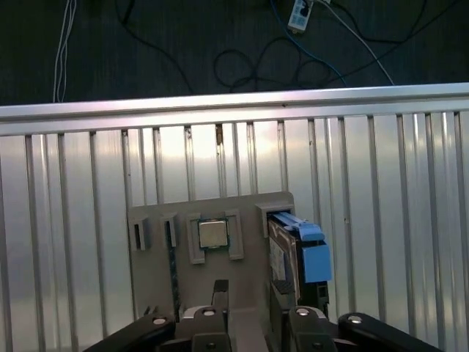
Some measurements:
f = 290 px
To make the square silver chip at x=212, y=231 as far from the camera as the power strip, which way would the square silver chip at x=212, y=231 need to move, away from the camera or toward the camera?
=> away from the camera
Would nudging the square silver chip at x=212, y=231 leftward in the camera's view give it more room from the power strip?
=> yes
Were the power strip swapped with the square silver chip at x=212, y=231, would the power strip move toward the right side of the frame?
=> no
In 'the power strip is ___ the camera than the square silver chip at x=212, y=231', which phrase, farther from or closer to, would make the sentence right?
=> farther from
